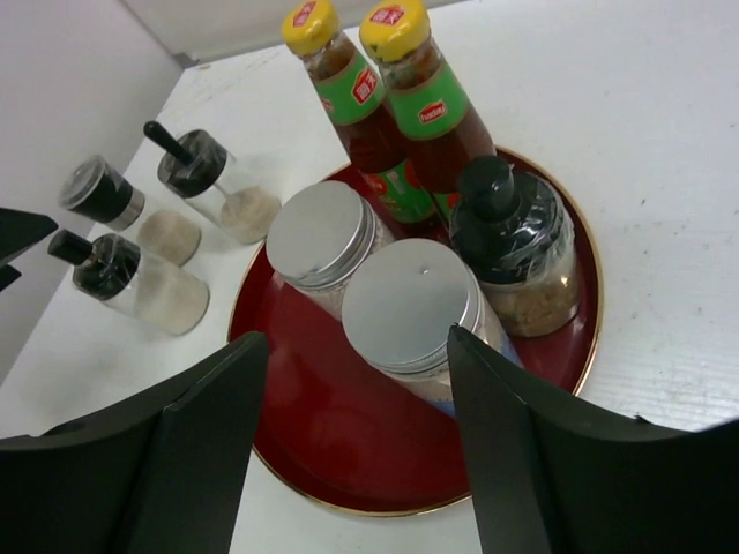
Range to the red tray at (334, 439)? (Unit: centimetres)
33.6 centimetres or so.

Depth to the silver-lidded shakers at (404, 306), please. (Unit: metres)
I'd estimate 0.184 metres.

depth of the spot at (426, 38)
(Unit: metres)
0.211 metres.

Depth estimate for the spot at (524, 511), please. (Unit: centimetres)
The camera is 7.6 centimetres from the spot at (524, 511).

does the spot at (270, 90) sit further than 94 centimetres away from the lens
No

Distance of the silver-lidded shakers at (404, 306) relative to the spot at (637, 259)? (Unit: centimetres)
Approximately 20.3 centimetres.

